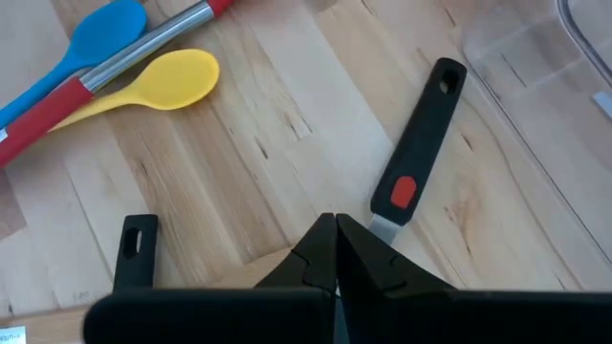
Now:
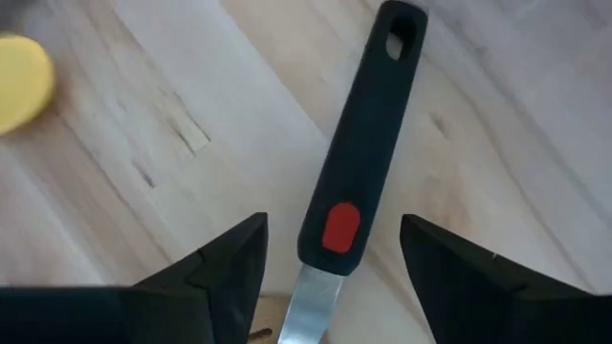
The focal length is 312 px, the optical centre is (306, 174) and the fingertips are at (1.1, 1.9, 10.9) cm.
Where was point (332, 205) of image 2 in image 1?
[399, 176]
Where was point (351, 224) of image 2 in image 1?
[409, 190]
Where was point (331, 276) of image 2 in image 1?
[392, 224]
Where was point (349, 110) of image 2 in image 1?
[413, 121]
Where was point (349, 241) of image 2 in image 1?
[407, 201]
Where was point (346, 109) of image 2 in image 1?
[411, 120]
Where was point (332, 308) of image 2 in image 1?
[391, 247]
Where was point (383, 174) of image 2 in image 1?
[431, 164]
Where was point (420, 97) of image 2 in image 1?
[456, 122]
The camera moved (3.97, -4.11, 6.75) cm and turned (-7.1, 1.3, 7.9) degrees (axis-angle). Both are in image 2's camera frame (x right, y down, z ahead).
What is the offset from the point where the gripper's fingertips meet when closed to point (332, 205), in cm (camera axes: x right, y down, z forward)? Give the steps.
Same point in image 1: (399, 176)
Lens distortion: small
Corrected for the turn = (399, 176) rotated by (7.1, -1.3, -7.9) degrees = (389, 125)
Disparity in y = 125 - 205 = -80 px
Pixels from centre = 125 - 174 = -49 px
Depth = (focal length · move down - pixels from centre · move ahead) / disparity = (312 · (-4.11) - (-49) · 6.75) / (-80) = (-1282.32 - (-330.75)) / (-80) = -951.57 / (-80) = 11.9 cm
Right of the camera = (x - centre x) · depth / focal length = (332 - 306) · 11.9 / 312 = 1.0 cm
Down from the camera = (y - centre y) · depth / focal length = (205 - 174) · 11.9 / 312 = 1.2 cm
From the fingertips = (right, down, depth) - fingertips = (1.0, 1.2, 11.9) - (1.1, 1.9, 10.9) = (-0.1, -0.7, 1.0) cm
Would the fingertips close on that exact spot? maybe
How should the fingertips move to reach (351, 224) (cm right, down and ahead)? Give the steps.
Same point in image 1: (409, 190)
Lens distortion: small
Corrected for the turn = (409, 190) rotated by (7.1, -1.3, -7.9) degrees = (400, 138)
Disparity in y = 138 - 224 = -86 px
Pixels from centre = 138 - 174 = -36 px
Depth = (focal length · move down - pixels from centre · move ahead) / disparity = (312 · (-4.11) - (-36) · 6.75) / (-86) = (-1282.32 - (-243)) / (-86) = -1039.32 / (-86) = 12.1 cm
Right of the camera = (x - centre x) · depth / focal length = (351 - 306) · 12.1 / 312 = 1.7 cm
Down from the camera = (y - centre y) · depth / focal length = (224 - 174) · 12.1 / 312 = 1.9 cm
From the fingertips = (right, down, depth) - fingertips = (1.7, 1.9, 12.1) - (1.1, 1.9, 10.9) = (0.6, 0.0, 1.2) cm
Would the fingertips close on that exact spot? maybe
